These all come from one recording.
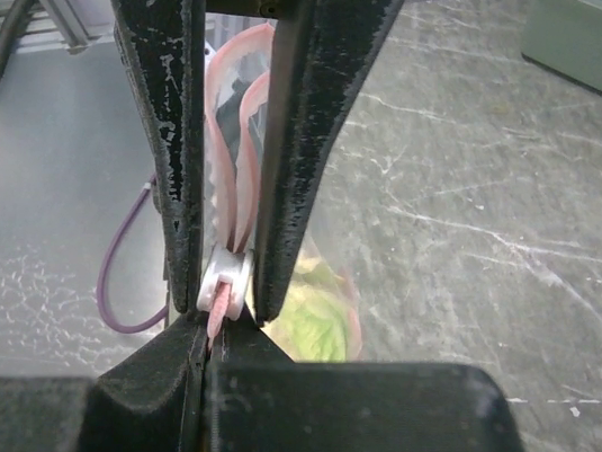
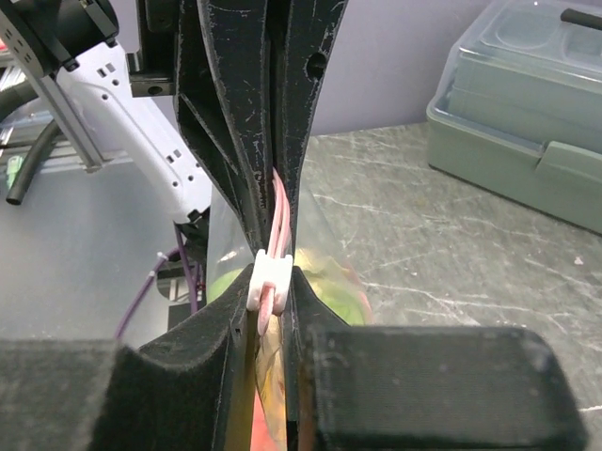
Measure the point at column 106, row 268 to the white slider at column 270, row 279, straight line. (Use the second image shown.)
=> 0.557 m
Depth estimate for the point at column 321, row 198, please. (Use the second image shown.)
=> 0.661 m
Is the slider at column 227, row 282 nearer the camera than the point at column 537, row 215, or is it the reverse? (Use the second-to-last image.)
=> The slider at column 227, row 282
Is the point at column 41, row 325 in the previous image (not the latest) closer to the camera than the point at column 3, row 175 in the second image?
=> Yes
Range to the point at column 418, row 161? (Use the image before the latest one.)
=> 0.566 m
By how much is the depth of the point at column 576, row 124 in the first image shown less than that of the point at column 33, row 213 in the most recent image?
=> 0.108 m
